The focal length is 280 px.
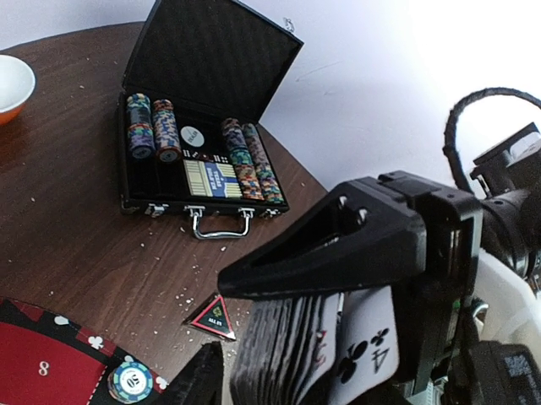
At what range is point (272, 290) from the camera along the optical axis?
100 millimetres

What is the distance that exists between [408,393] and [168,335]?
27.1 centimetres

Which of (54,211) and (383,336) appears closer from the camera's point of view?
(383,336)

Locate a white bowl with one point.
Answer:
[13,84]

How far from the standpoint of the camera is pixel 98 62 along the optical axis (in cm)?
40.5

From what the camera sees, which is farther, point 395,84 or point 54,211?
point 395,84

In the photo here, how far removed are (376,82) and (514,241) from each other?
1.897ft

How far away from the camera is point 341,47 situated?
1.849 ft

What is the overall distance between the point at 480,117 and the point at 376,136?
0.269 meters

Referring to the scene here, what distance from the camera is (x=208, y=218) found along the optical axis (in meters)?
0.421

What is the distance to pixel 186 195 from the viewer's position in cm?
38.4

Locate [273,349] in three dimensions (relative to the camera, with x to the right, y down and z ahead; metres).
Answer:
(-0.002, 0.043, 0.082)

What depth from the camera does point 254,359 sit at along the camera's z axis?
0.262ft

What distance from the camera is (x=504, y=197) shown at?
131 mm

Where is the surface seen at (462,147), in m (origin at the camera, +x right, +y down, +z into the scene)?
(0.451, -0.156, 0.587)

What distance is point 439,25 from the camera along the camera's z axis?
45.8 cm

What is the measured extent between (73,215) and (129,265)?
0.092 meters
